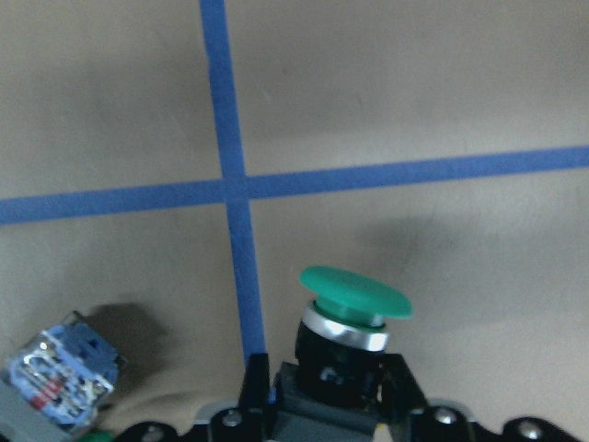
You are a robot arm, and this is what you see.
### How long is the green-capped button at (354, 299) in reality? Tell me briefly.
About 1.5 in.

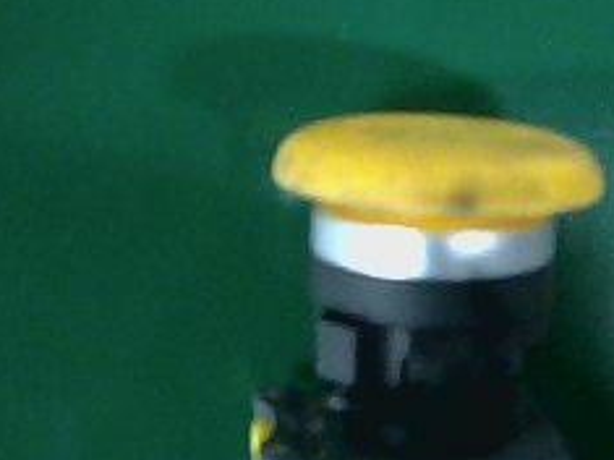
### How long is the yellow-capped button in reality? Tell me briefly.
About 1.6 in.

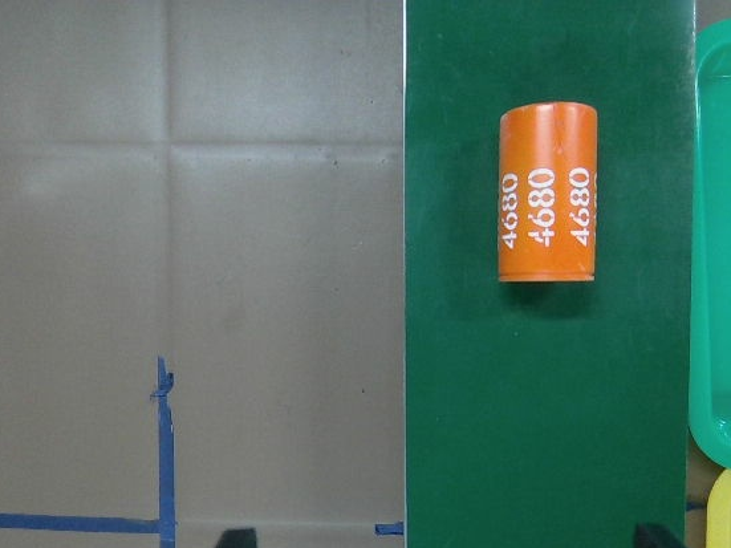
### How long is the orange cylinder in reality? Tell me briefly.
About 3.1 in.

